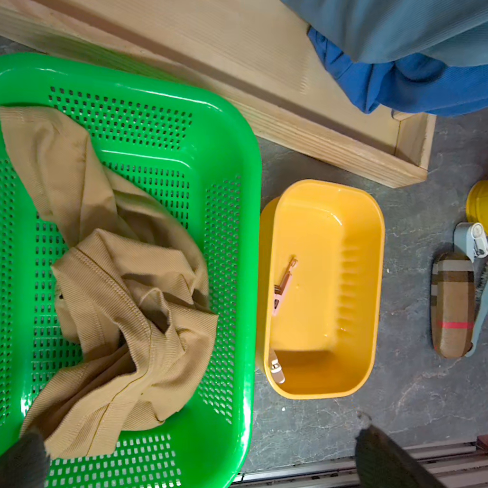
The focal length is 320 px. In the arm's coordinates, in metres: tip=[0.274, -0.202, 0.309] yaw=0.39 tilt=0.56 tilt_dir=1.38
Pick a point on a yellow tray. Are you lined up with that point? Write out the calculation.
Yellow tray: at (324, 226)
Spot straight below the gripper: (131, 329)
Error right in the picture ≈ 0.286 m
Error up in the picture ≈ 0.099 m
Picture right, in the arm's axes = (cos(yaw), sin(yaw)) = (cos(0.39), sin(0.39)) = (0.925, 0.380)
Picture up, in the arm's axes = (-sin(yaw), cos(yaw)) = (-0.380, 0.925)
Move = error right · picture right + error up · picture up = 0.286 · (0.925, 0.380) + 0.099 · (-0.380, 0.925) = (0.227, 0.200) m
Target = tip + move = (0.274, -0.202) + (0.227, 0.200) = (0.501, -0.002) m
Distance to move = √(0.227² + 0.200²) = 0.303 m
Lined up (within 0.02 m)? 0.303 ≥ 0.02, so no
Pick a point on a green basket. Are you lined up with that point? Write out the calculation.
Green basket: at (172, 135)
Spot straight below the gripper: (131, 329)
Error right in the picture ≈ 0.053 m
Error up in the picture ≈ 0.181 m
Picture right, in the arm's axes = (cos(yaw), sin(yaw)) = (cos(0.39), sin(0.39)) = (0.925, 0.380)
Picture up, in the arm's axes = (-sin(yaw), cos(yaw)) = (-0.380, 0.925)
Move = error right · picture right + error up · picture up = 0.053 · (0.925, 0.380) + 0.181 · (-0.380, 0.925) = (-0.020, 0.188) m
Target = tip + move = (0.274, -0.202) + (-0.020, 0.188) = (0.254, -0.014) m
Distance to move = √((-0.020)² + 0.188²) = 0.189 m
Lined up (within 0.02 m)? 0.189 ≥ 0.02, so no
